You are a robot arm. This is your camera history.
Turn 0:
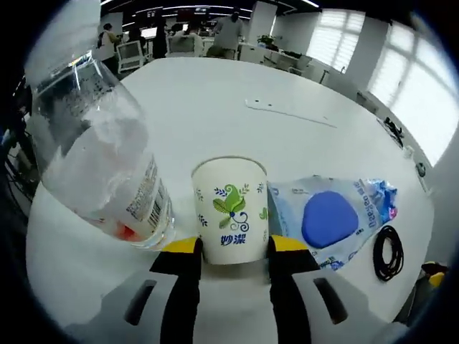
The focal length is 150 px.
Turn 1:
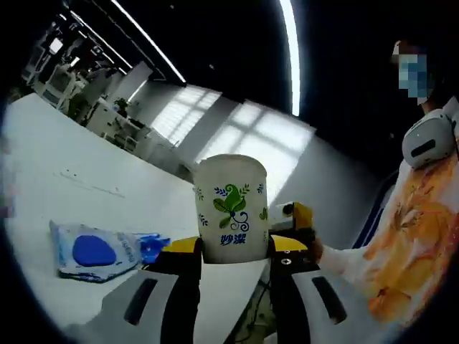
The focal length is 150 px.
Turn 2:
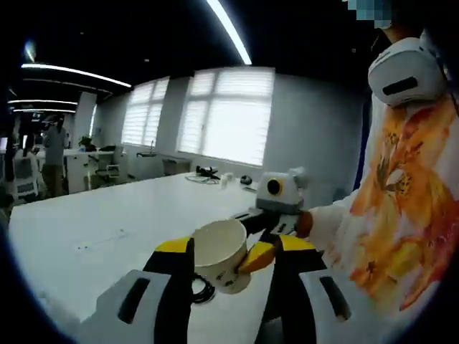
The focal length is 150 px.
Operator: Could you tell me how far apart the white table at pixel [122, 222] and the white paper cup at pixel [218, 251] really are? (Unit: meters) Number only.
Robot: 0.636
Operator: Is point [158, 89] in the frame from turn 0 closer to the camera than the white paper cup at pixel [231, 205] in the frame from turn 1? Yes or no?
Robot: no
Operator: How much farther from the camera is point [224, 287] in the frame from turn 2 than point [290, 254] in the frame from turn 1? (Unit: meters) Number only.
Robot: 0.052
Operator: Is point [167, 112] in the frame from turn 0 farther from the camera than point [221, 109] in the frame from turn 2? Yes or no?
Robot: no
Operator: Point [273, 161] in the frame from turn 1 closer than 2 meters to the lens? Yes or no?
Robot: no
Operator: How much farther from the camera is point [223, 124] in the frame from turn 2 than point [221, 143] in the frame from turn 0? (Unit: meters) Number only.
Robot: 2.324
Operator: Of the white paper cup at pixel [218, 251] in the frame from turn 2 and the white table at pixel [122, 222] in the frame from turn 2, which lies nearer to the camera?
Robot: white paper cup
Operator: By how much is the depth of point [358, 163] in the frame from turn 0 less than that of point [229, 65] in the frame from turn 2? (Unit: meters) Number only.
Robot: 2.169
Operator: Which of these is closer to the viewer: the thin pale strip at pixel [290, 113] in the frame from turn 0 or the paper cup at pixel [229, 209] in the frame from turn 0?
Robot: paper cup
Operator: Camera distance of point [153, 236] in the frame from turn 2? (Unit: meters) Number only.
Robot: 0.513
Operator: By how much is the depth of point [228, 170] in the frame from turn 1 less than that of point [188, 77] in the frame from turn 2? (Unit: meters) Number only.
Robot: 2.624
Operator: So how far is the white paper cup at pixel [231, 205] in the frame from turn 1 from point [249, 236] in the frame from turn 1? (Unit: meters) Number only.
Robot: 0.024
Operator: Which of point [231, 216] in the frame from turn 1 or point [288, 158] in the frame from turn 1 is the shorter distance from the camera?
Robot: point [231, 216] in the frame from turn 1
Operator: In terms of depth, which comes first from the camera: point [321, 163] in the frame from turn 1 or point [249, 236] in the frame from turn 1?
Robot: point [249, 236] in the frame from turn 1
